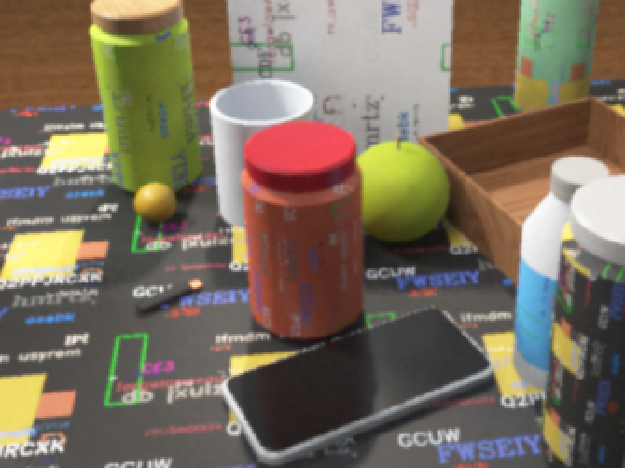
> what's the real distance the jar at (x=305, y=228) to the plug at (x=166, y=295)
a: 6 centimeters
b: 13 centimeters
b: 13 centimeters
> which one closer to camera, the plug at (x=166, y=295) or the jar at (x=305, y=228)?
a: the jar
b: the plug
a: the jar
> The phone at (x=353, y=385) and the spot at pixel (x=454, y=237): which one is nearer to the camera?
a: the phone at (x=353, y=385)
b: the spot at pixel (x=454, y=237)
a: the phone at (x=353, y=385)
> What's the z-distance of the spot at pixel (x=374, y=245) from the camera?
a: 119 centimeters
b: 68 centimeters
b: 68 centimeters
